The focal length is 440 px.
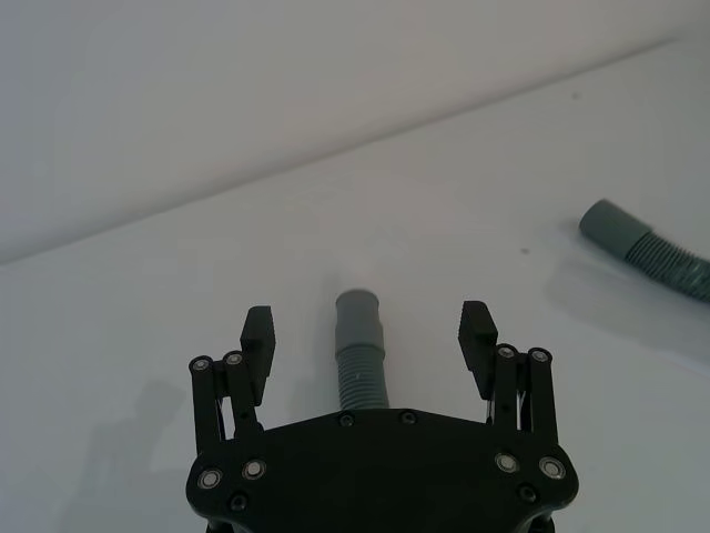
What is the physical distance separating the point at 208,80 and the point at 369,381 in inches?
8.44

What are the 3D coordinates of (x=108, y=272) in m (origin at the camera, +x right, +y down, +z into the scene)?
(-0.149, 0.003, 0.262)

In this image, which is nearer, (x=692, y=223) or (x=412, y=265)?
(x=412, y=265)

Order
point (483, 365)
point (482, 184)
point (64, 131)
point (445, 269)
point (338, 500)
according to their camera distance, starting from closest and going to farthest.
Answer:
point (338, 500) → point (483, 365) → point (64, 131) → point (445, 269) → point (482, 184)

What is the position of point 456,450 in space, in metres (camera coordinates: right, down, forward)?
(0.024, 0.042, 0.100)

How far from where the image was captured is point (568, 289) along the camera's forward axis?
1.002ft

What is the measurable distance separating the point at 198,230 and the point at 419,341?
165 mm

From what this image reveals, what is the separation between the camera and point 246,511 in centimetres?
8.8

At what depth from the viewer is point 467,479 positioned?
93 millimetres

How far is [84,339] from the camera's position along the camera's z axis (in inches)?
9.10

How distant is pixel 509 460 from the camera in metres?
0.098

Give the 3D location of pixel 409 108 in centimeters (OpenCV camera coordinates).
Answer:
(5.5, -15.6, 42.5)

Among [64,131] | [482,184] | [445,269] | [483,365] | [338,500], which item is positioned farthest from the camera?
[482,184]

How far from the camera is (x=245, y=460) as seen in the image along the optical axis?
99 mm

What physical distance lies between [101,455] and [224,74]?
0.757ft

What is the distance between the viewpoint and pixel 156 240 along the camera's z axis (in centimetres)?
28.5

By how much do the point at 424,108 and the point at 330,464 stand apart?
1.337 ft

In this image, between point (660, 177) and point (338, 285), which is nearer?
point (338, 285)

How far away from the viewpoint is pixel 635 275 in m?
0.327

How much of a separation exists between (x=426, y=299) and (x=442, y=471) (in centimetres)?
18.7

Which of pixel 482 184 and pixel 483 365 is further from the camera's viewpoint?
pixel 482 184

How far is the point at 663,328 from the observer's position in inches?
11.60

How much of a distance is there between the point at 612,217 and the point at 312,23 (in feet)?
0.846
